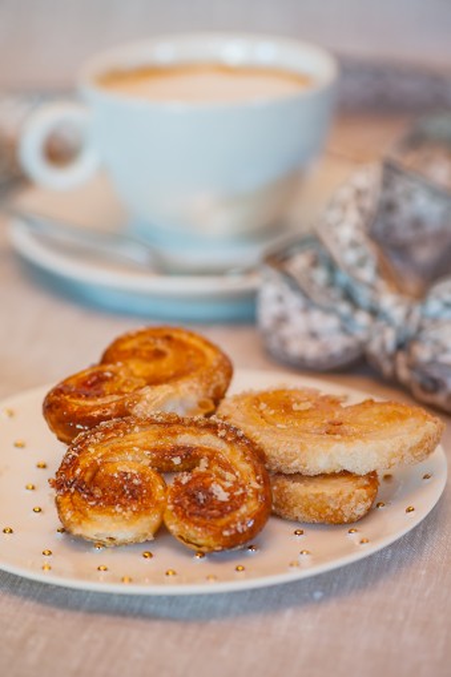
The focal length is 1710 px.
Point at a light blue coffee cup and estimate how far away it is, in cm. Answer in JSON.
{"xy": [193, 137], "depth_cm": 65.6}
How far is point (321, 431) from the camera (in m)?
0.509
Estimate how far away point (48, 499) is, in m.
0.513
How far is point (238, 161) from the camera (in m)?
0.665
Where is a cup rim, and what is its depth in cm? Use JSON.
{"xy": [205, 47], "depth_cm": 73.1}
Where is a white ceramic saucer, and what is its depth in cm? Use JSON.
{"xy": [177, 253], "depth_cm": 69.1}
